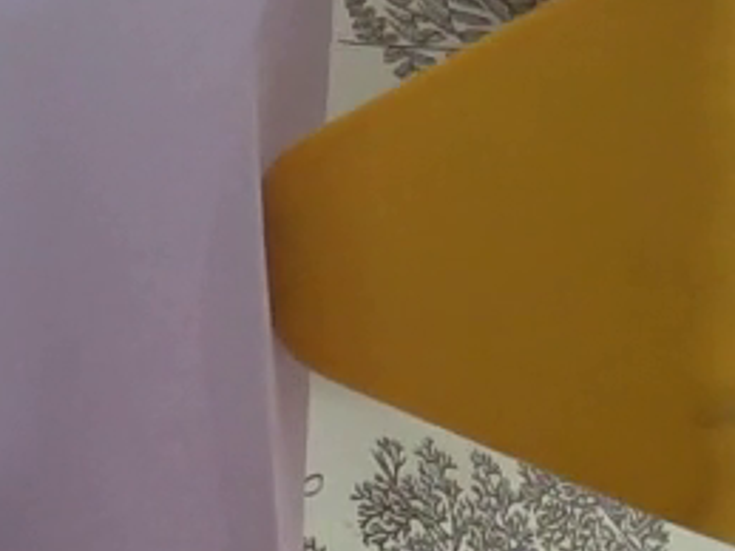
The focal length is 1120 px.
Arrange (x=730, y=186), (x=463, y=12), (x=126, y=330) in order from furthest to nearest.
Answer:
(x=463, y=12) > (x=126, y=330) > (x=730, y=186)

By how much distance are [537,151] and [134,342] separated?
0.054 metres

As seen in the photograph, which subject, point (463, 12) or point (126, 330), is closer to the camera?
point (126, 330)

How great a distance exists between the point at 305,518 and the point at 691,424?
0.310 ft

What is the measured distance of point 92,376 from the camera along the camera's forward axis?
106mm

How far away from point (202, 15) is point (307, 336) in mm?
56

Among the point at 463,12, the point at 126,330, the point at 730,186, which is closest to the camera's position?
the point at 730,186

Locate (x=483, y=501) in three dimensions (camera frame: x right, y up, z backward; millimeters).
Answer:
(19, -37, -182)

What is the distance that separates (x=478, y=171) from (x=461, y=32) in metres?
0.176

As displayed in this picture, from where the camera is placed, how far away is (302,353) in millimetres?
82

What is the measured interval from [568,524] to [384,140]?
0.137 meters

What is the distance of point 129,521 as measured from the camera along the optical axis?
10.3 centimetres

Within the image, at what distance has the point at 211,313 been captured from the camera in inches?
4.36

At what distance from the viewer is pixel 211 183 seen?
117 mm

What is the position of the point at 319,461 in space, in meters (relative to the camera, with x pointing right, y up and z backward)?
(-0.007, -0.027, -0.158)

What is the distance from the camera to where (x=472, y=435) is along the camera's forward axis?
2.83 inches

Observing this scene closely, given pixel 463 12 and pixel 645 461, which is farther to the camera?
pixel 463 12

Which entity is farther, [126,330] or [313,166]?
[126,330]

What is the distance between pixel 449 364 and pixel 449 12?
17.7cm

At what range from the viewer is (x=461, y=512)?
0.176 m

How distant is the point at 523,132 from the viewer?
67 mm

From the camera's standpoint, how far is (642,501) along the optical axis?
6.5 cm

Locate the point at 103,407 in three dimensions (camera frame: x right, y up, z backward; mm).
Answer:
(-25, -13, -106)
